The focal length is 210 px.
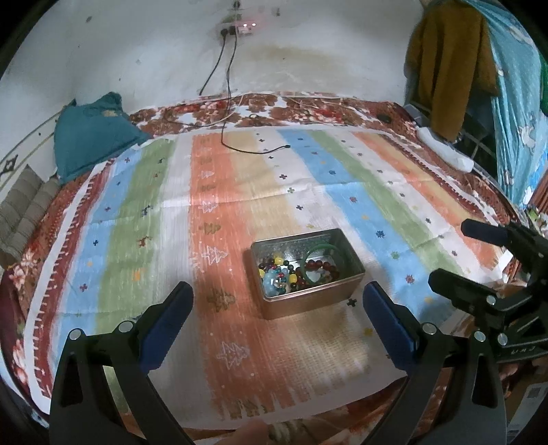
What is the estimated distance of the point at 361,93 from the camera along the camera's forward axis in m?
1.06

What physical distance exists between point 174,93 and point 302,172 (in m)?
0.85

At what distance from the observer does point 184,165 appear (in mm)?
535

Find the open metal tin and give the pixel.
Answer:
[310,303]

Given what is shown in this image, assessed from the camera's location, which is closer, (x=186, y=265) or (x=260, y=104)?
(x=186, y=265)

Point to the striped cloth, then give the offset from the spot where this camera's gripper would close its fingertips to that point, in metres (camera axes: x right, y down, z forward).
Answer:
(239, 205), offset (-0.080, -0.079, 0.308)

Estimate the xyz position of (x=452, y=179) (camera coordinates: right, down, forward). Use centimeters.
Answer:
(77.2, -20.7, 67.5)

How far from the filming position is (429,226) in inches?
17.44

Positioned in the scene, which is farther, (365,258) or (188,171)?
(188,171)

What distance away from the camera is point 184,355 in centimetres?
21.4

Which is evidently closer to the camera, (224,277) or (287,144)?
(224,277)

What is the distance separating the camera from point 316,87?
1.00 meters

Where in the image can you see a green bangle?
(320, 254)

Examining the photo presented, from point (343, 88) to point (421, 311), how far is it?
1.23m

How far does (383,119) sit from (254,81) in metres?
0.75

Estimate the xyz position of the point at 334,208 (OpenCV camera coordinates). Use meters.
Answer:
(0.126, -0.039, 0.454)

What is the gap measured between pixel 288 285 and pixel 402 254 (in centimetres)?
24.9

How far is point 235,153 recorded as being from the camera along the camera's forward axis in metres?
0.60

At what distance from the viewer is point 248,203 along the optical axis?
1.460 ft

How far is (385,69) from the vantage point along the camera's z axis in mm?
942
